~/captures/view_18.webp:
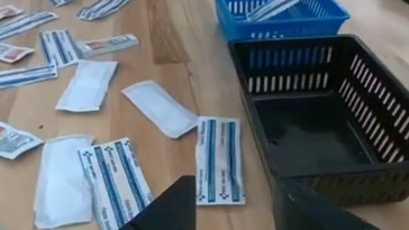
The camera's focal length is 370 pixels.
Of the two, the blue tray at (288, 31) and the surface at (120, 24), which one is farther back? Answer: the surface at (120, 24)
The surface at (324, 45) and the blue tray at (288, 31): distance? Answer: 3.7 cm
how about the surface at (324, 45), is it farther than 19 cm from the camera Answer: yes
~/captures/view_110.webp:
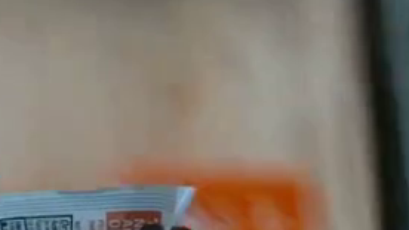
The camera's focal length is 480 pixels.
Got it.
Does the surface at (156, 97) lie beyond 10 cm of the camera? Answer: yes
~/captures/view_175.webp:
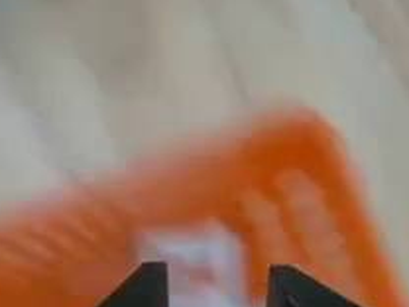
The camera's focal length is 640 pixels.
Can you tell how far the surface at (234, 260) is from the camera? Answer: 20.9 cm
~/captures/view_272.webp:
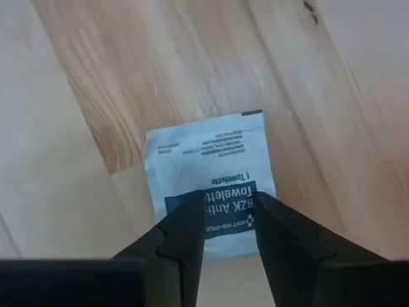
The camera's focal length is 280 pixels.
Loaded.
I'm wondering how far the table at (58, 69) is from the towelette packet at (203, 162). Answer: 5.7 cm
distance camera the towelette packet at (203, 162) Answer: 9.7 cm
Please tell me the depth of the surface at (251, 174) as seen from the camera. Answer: 9.9 cm
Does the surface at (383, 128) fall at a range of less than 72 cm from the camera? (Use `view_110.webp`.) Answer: yes
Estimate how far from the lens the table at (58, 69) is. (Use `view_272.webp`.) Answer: 9.0 cm
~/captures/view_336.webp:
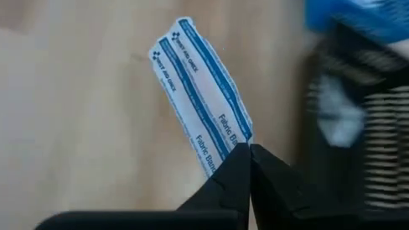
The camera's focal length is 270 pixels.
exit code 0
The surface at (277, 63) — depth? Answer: 24.1 cm
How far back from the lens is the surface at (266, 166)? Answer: 8.3 cm
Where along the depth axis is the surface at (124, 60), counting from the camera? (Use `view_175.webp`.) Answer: 21.9 cm
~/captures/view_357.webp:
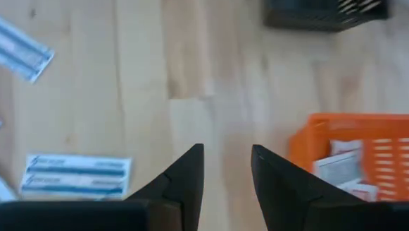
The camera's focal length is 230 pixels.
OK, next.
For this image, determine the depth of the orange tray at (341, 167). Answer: 21.7 cm
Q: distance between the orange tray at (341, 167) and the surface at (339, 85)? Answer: 8.6 cm
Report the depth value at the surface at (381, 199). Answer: 21.2 cm
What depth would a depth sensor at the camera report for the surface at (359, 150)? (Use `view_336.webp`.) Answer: 24.1 cm
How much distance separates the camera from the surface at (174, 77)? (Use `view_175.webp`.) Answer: 22.3 cm
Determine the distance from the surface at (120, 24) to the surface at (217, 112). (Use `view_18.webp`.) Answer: 20.6 cm
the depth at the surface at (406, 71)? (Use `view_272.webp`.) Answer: 10.2 cm
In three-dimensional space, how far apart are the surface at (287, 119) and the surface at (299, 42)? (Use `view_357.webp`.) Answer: 8.6 cm
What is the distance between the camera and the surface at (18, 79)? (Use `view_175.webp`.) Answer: 20.6 cm
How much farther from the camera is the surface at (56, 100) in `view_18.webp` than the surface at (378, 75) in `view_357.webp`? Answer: 8.3 cm
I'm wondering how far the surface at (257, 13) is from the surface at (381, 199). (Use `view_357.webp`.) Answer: 22.0 cm
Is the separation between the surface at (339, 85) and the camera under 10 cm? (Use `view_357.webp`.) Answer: no
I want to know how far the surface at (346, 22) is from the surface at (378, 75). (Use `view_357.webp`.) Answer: 7.9 cm
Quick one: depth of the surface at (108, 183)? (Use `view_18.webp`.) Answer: 25.2 cm
